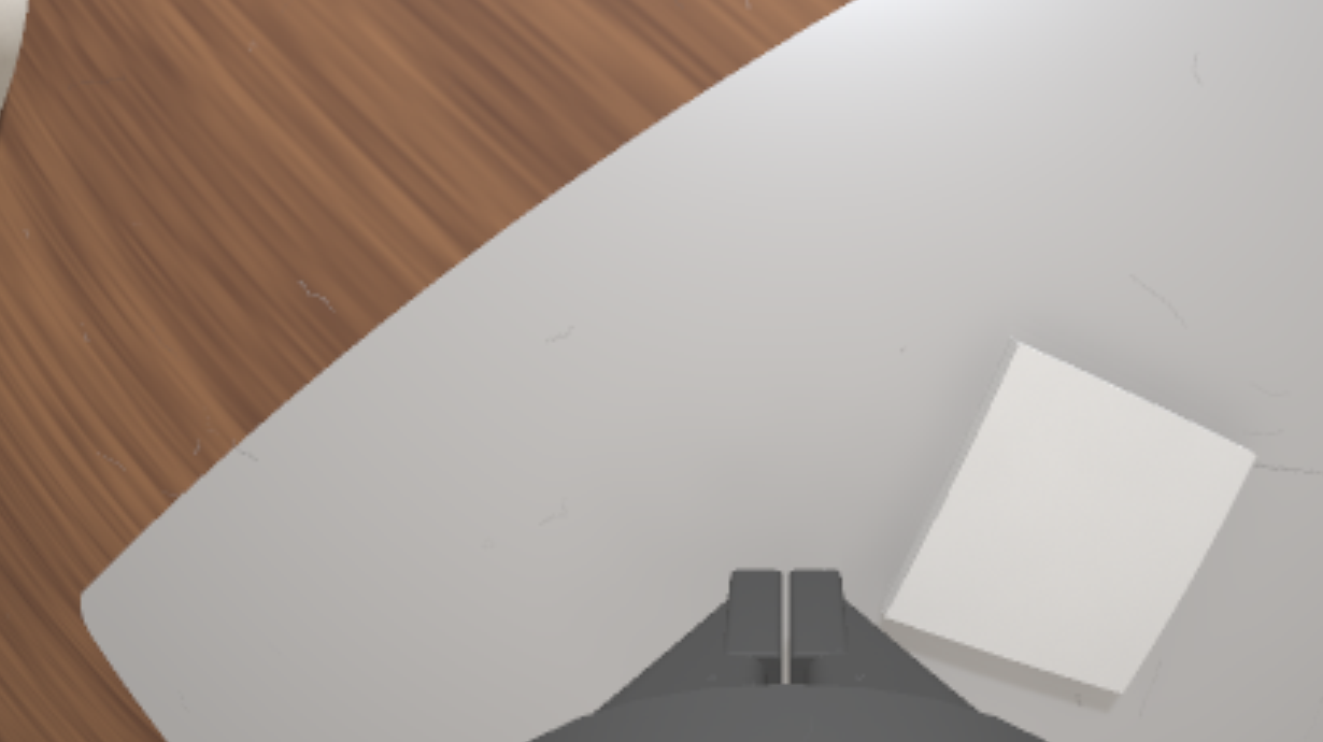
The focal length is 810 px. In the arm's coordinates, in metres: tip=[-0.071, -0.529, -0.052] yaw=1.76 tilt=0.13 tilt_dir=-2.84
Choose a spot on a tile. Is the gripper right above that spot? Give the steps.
Tile: at (1066, 524)
Where the gripper would land: (786, 571)
Gap right in the picture ~ 0.049 m
Gap up in the picture ~ 0.011 m
Picture right, in the arm's axes = (cos(yaw), sin(yaw)) = (cos(1.76), sin(1.76)) = (-0.188, 0.982)
Picture up, in the arm's axes = (-sin(yaw), cos(yaw)) = (-0.982, -0.188)
Move = gap right * picture right + gap up * picture up = 0.049 * (-0.188, 0.982) + 0.011 * (-0.982, -0.188) = (-0.020, 0.046) m
New position = tip + move = (-0.071, -0.529) + (-0.020, 0.046) = (-0.091, -0.483) m
Length of the move = sqrt((-0.020)**2 + 0.046**2) = 0.050 m
Lined up (within 0.02 m)? 0.050 >= 0.02, so no
